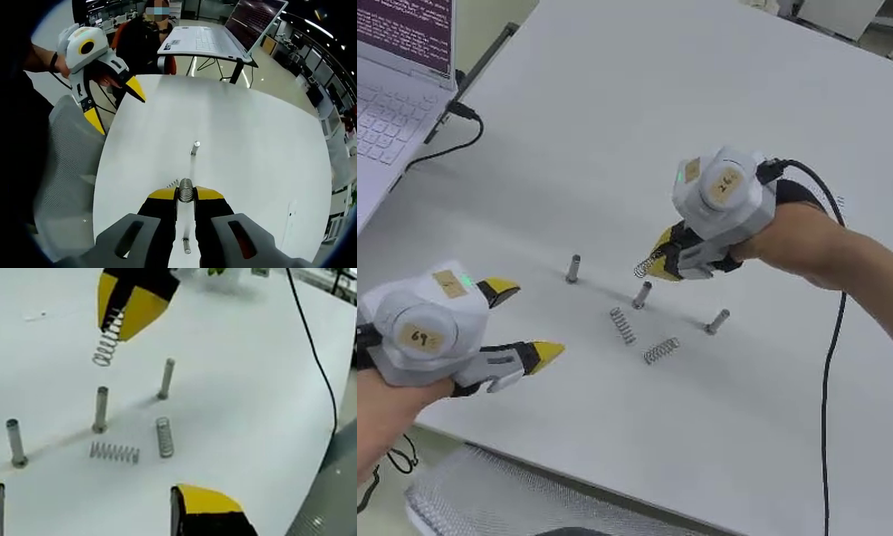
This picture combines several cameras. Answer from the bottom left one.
Input: What's the camera's distance to the pins at (101,409) in millimetres? No need to be exact. Return JSON.
Output: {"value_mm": 289}
Input: What's the camera's distance to point (278,441) in millimetres? No need to be exact. Return JSON.
Output: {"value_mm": 366}
Input: What's the camera's distance to point (204,389) in millimetres? No need to be exact. Return JSON.
Output: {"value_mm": 424}
Input: What's the camera's distance to point (17,451) in millimetres? No need to be exact. Return JSON.
Output: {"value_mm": 224}
Input: What's the camera's distance to point (79,378) in millimetres? No need to be exact. Return JSON.
Output: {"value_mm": 375}
Input: What's the camera's distance to point (240,372) in millimetres? No need to be exact. Return JSON.
Output: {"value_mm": 491}
Input: what is distance of point (232,493) to the camera
Measure in millimetres. No need to be exact. Return JSON.
Output: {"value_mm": 285}
Input: What depth does the camera see point (96,338) at in millimetres? No need to be exact. Return JSON.
Output: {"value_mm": 483}
